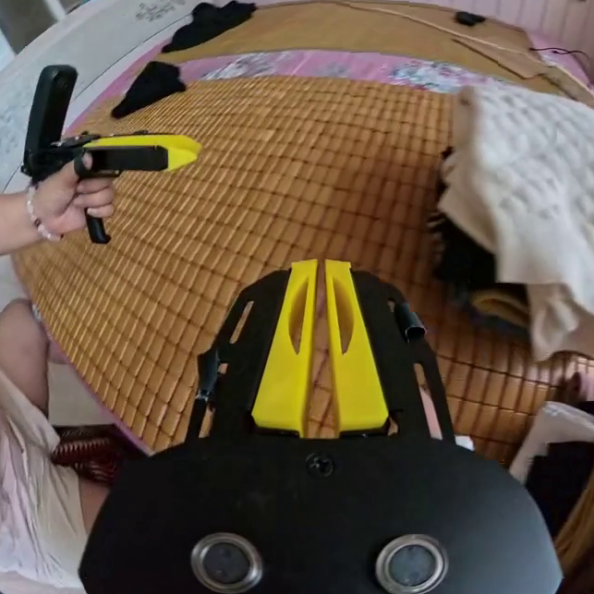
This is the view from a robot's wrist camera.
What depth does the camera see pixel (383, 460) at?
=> approximately 4.8 cm
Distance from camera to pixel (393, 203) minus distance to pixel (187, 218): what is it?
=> approximately -8.0 cm
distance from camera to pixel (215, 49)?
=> approximately 72.8 cm
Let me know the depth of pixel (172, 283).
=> approximately 39.1 cm
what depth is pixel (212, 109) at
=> approximately 53.8 cm
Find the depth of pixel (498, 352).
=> approximately 25.4 cm
